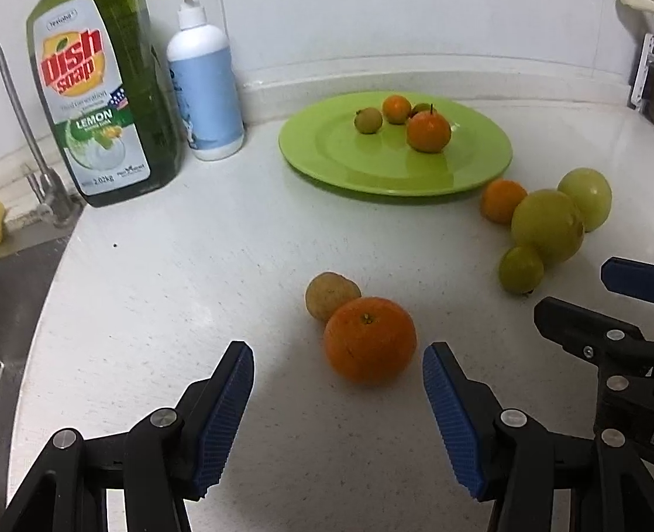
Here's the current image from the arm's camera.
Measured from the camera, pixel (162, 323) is 203 millimetres away.
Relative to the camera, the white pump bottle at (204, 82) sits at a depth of 279 millimetres.
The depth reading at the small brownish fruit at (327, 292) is 182 millimetres.
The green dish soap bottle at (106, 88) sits 228 millimetres from the camera.
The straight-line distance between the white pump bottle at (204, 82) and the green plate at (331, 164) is 140 millimetres.
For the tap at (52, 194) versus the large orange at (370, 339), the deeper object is the tap.
